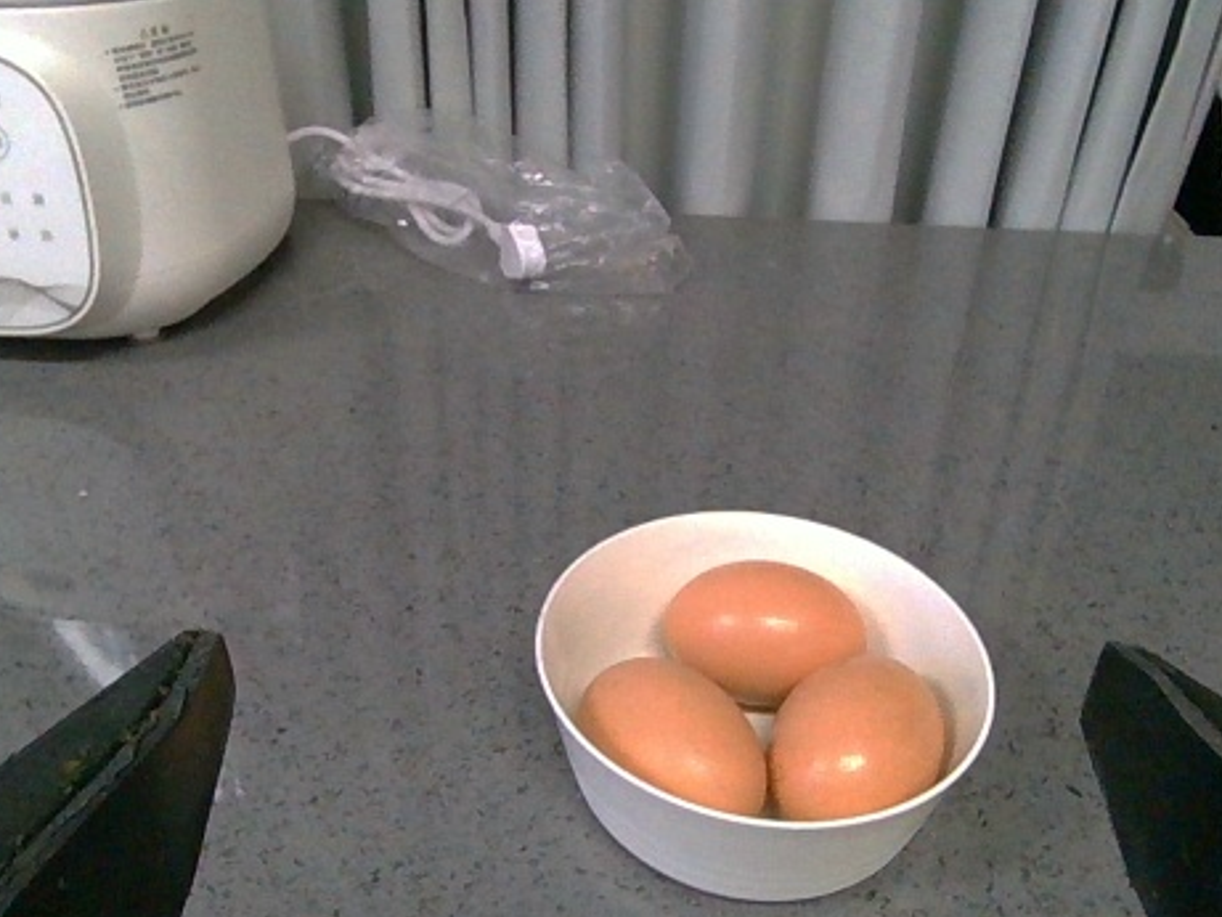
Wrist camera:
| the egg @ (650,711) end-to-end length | 51 mm |
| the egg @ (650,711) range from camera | 265 mm |
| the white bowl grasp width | 115 mm |
